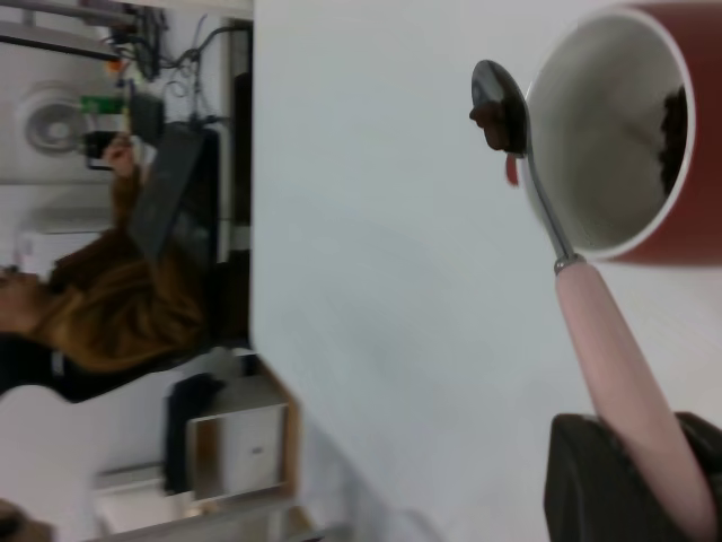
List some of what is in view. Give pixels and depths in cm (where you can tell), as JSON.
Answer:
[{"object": "spoon", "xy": [587, 328]}, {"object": "red cup", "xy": [609, 136], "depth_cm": 25.0}, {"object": "person", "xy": [102, 294], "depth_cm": 177.6}]

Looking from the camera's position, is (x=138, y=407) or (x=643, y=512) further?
(x=138, y=407)

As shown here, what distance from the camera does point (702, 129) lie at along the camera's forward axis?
0.189 meters

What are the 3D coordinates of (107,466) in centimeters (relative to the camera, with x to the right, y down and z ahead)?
(-108.0, 82.8, 302.4)

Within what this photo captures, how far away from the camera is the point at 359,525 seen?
1389mm

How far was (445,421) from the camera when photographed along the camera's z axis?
47.9cm

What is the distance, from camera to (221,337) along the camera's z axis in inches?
69.36

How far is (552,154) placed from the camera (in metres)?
0.249

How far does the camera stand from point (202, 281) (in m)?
1.672

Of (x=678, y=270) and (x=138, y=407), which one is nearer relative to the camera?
(x=678, y=270)

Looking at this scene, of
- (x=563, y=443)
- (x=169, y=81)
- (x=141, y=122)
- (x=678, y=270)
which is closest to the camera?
(x=563, y=443)

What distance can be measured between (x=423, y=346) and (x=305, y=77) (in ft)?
0.998

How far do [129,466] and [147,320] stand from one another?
1618 mm

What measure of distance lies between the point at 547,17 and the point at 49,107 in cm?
244.0

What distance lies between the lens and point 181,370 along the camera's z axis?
3043mm

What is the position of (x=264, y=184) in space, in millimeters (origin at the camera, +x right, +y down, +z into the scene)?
(-104, -107, 788)

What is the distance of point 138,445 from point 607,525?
10.532 ft

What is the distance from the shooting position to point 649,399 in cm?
11.6
